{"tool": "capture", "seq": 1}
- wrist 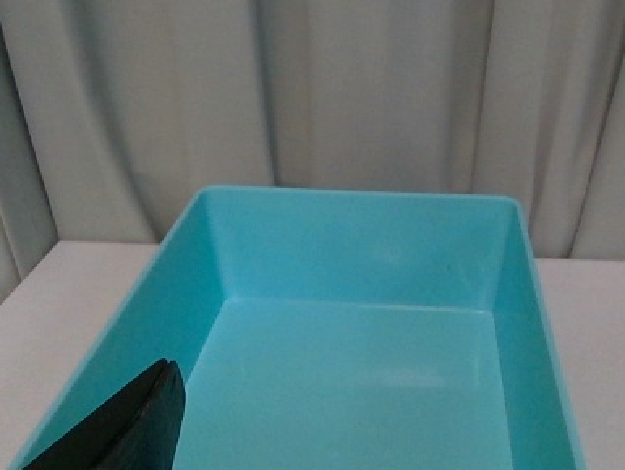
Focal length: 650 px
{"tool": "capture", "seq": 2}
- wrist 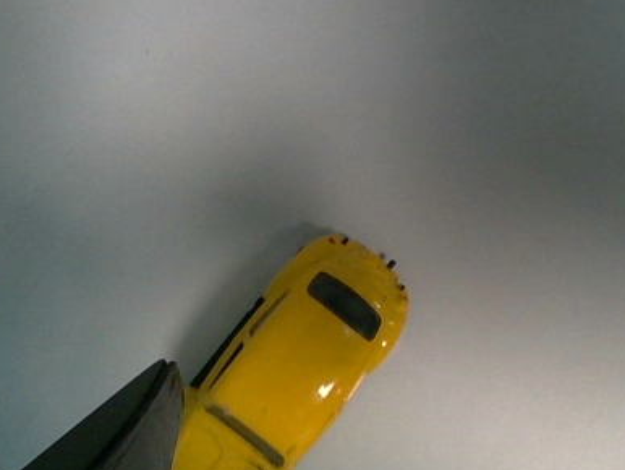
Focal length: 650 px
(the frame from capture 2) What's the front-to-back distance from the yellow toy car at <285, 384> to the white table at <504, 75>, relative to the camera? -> 4.1 cm
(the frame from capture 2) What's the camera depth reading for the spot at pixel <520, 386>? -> 22.4 cm
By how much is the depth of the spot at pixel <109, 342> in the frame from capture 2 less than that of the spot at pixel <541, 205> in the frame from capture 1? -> 30.8 cm
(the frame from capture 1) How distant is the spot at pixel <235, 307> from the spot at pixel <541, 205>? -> 27.0 cm
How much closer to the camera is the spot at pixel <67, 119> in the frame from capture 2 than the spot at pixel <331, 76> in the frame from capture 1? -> 25.7 cm
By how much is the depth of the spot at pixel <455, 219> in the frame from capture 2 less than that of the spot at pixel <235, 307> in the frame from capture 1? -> 30.2 cm
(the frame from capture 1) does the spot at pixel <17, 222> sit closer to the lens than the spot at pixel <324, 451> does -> no
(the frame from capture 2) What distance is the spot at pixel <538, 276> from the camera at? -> 22.5 cm
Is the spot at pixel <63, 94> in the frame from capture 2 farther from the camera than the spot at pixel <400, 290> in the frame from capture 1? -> no
